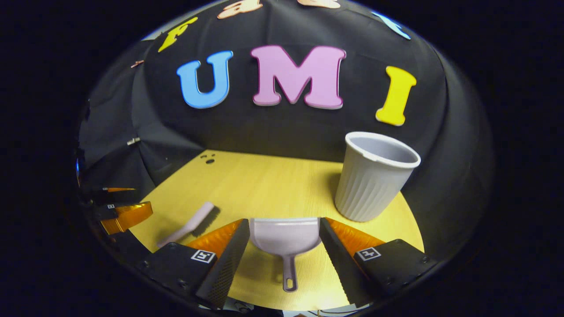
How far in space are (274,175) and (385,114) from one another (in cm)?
45.8

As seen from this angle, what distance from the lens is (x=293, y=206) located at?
386 mm

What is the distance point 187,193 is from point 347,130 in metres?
0.576

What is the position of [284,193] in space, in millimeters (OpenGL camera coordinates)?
(6, -112, -432)

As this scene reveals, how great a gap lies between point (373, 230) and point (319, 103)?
444 millimetres

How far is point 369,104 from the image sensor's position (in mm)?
335

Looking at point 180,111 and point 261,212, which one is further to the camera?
point 180,111

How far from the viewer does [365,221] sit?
0.996 feet

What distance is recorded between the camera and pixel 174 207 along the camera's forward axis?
1.008ft

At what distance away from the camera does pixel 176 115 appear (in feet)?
1.796

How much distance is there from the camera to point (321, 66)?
0.298 meters

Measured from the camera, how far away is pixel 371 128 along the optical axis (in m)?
0.394

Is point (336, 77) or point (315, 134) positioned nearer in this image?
point (336, 77)

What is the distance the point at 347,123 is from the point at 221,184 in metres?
0.472

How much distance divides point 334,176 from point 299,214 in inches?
9.51

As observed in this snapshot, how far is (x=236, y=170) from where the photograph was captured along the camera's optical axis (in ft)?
1.662

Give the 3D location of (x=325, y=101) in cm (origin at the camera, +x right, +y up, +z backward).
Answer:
(12.8, 20.5, -37.1)

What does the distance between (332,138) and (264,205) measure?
33.8 cm

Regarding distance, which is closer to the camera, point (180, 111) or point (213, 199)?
point (213, 199)

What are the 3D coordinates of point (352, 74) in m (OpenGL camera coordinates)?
(0.199, 0.284, -0.290)

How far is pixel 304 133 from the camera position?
481 mm
